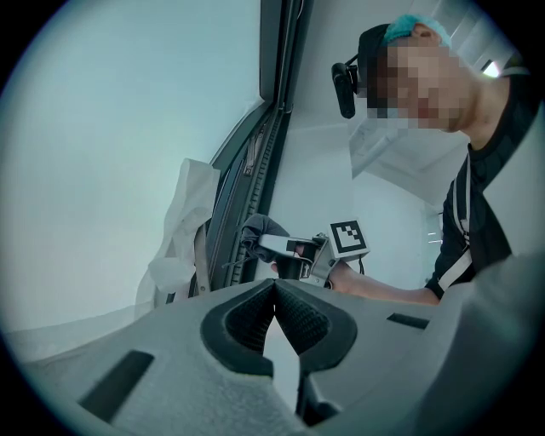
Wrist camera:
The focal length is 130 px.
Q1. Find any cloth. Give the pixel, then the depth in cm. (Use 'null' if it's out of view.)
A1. (257,231), 24.4 centimeters

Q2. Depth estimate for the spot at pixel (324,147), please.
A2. 41.9 centimeters

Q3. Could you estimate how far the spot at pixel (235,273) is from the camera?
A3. 26.1 centimeters

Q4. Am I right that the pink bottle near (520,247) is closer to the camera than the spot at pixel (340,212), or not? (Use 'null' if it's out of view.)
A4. null

